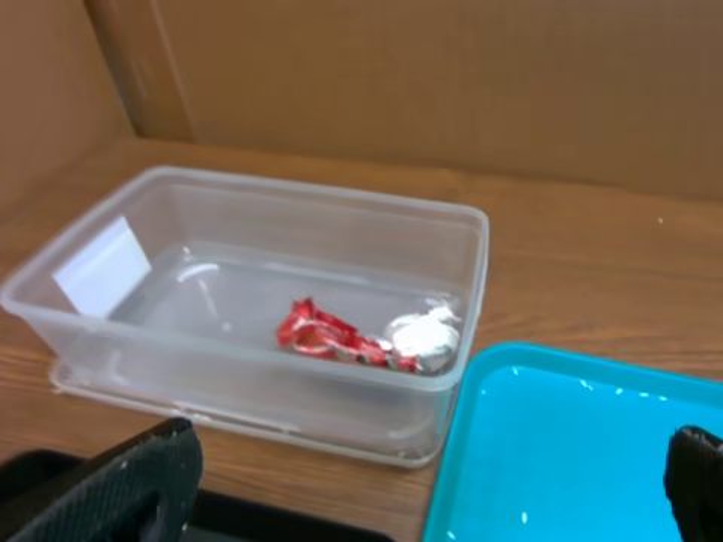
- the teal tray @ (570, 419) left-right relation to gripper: right
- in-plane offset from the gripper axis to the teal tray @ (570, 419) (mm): right 107, down 201
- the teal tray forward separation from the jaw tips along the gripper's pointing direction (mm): 224
